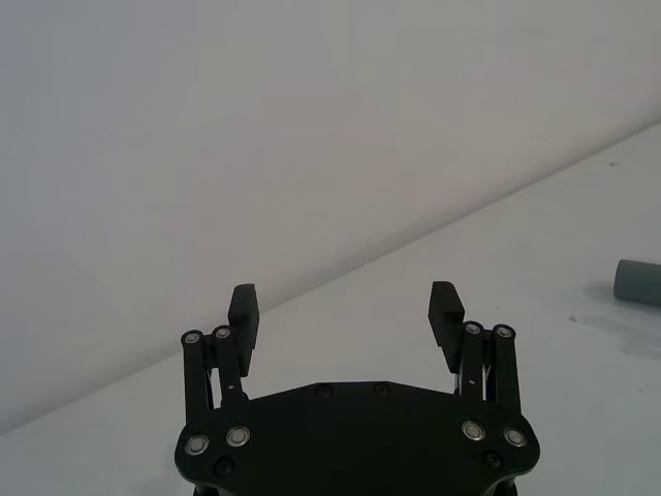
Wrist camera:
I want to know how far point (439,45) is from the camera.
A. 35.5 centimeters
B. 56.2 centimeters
A.
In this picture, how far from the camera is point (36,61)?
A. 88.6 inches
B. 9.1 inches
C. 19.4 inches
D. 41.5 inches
B.
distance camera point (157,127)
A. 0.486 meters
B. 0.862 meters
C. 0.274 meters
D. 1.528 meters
C.
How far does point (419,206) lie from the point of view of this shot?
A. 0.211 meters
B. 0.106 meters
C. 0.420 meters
C.
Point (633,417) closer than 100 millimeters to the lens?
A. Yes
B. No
B.
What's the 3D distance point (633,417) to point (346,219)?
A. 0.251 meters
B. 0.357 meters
A.
